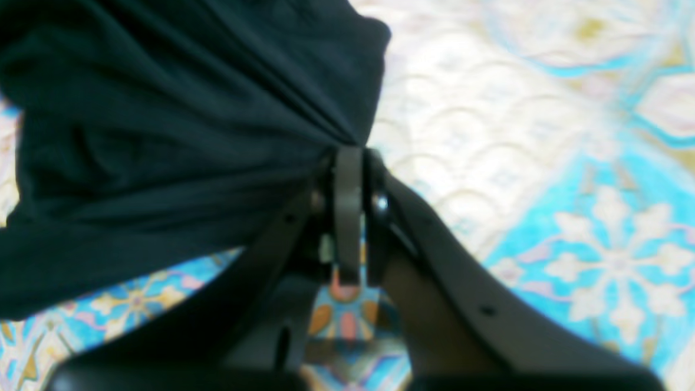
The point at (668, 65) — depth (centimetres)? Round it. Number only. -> 14
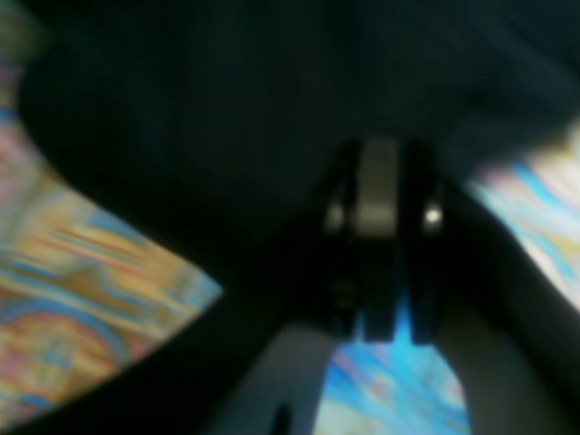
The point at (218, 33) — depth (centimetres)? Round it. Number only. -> 21
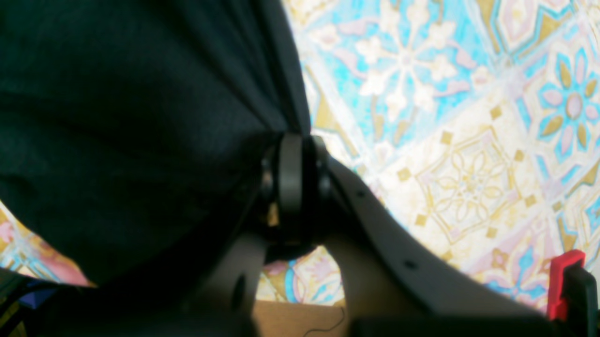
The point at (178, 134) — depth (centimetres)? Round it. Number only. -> 12
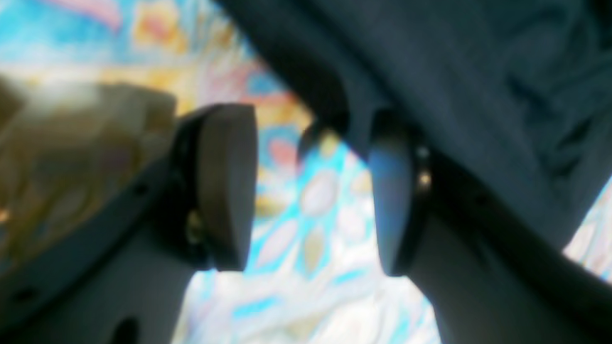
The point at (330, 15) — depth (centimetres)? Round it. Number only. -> 11
